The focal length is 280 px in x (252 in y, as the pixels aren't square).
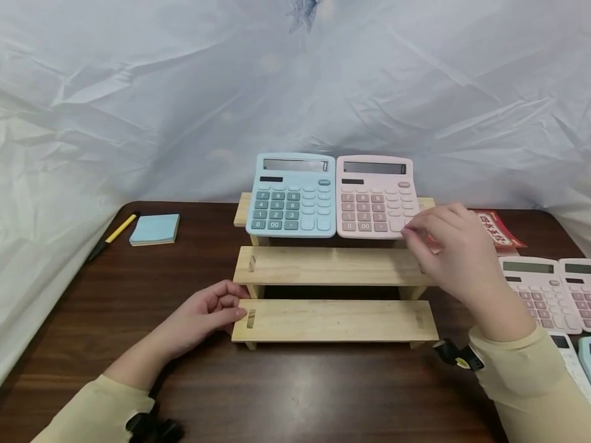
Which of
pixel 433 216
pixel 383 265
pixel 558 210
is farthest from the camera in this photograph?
pixel 558 210

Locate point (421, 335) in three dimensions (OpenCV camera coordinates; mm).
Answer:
(183, 186, 398)

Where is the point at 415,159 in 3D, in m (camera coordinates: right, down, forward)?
(0.218, -0.125, 0.494)

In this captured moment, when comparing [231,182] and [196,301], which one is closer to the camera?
[196,301]

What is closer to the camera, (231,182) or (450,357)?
(450,357)

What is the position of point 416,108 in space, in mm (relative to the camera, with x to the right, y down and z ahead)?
(181, -188, 407)

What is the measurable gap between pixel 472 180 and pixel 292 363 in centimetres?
48.5

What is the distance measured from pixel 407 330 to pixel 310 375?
6.35 inches

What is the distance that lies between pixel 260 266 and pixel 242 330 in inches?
4.04

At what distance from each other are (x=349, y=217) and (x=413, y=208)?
0.095 m

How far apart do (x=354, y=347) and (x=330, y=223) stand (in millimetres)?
223

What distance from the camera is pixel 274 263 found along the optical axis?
0.425 meters

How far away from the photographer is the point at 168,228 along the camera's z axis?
24.00 inches

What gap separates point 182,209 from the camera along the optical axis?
667 mm

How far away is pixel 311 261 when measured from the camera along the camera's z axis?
0.423 metres

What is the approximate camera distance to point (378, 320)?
16.38 inches

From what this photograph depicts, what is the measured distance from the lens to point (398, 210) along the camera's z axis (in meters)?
0.388

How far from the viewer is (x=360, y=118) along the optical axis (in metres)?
0.437

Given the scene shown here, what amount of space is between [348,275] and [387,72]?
0.320 metres

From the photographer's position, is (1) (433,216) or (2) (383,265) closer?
(1) (433,216)

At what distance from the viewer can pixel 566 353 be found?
39.7 centimetres

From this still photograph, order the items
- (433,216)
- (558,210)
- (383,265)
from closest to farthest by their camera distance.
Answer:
1. (433,216)
2. (383,265)
3. (558,210)

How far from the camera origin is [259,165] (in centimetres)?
43.4
